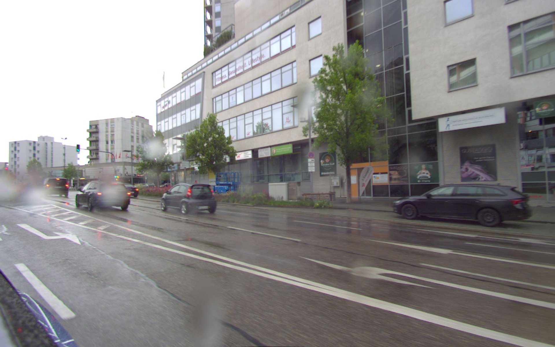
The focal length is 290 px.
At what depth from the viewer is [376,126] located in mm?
19847

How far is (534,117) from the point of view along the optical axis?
56.0ft

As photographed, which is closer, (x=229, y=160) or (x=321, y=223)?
(x=321, y=223)

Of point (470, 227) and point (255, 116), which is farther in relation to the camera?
point (255, 116)

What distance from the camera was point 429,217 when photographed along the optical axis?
12304 millimetres

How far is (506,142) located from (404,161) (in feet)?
26.7

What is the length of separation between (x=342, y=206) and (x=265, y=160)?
19535mm

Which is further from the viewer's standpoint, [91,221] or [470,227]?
[91,221]

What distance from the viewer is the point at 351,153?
19.8 meters

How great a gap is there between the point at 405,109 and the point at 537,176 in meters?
9.02

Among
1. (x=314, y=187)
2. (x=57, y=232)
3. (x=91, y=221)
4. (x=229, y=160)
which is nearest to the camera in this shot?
(x=57, y=232)

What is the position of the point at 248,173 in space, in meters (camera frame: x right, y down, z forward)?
(-3.16, 0.10, 36.89)

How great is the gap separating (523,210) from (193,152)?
90.6 ft

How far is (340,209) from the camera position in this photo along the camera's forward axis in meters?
16.7

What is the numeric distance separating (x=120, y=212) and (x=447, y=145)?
20.9 metres

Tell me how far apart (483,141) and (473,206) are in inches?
437

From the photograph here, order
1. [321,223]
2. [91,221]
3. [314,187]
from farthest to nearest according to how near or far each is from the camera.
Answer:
[314,187]
[321,223]
[91,221]

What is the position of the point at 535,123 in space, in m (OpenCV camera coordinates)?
(15.71, -2.86, 17.30)

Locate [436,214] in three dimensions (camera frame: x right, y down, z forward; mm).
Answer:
(6329, 1567, 11143)

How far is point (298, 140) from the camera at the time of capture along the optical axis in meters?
28.4

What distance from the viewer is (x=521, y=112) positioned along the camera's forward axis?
57.1ft

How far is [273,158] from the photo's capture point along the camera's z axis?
33526 millimetres

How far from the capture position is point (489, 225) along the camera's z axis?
9882 millimetres
